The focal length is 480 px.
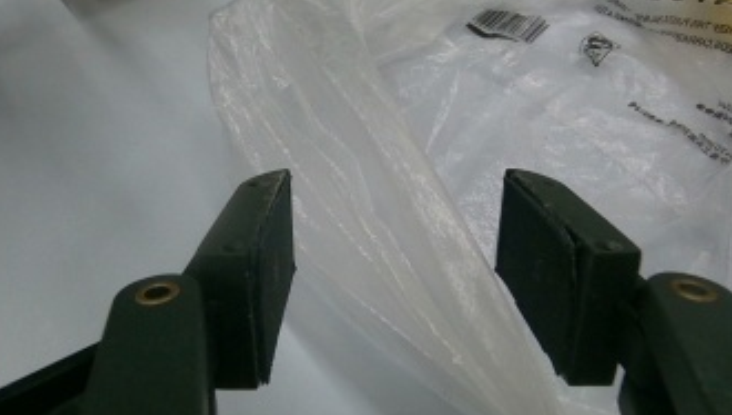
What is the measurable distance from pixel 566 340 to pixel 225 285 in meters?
0.055

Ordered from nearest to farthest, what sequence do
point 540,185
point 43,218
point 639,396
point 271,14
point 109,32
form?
point 639,396
point 540,185
point 271,14
point 43,218
point 109,32

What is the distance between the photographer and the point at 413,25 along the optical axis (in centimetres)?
25.6

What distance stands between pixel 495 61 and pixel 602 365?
7.28 inches

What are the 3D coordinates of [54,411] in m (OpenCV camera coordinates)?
(-0.040, 0.027, 0.063)

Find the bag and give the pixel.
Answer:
(389, 249)

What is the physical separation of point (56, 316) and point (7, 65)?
197mm

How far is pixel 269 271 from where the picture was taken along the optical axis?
7.9cm

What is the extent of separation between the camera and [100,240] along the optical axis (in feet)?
0.674

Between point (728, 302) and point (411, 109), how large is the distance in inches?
6.72

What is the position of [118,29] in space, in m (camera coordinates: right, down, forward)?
(-0.156, -0.112, 0.301)

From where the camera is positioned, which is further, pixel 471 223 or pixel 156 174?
pixel 156 174

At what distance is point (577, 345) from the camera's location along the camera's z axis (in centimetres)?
7.7

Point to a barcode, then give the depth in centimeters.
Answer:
(509,27), 24.5 centimeters

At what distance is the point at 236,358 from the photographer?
0.074 meters

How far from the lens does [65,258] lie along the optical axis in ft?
0.665

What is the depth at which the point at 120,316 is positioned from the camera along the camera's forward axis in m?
0.064

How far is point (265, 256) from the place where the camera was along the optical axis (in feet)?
0.255

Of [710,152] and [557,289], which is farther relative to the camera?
[710,152]
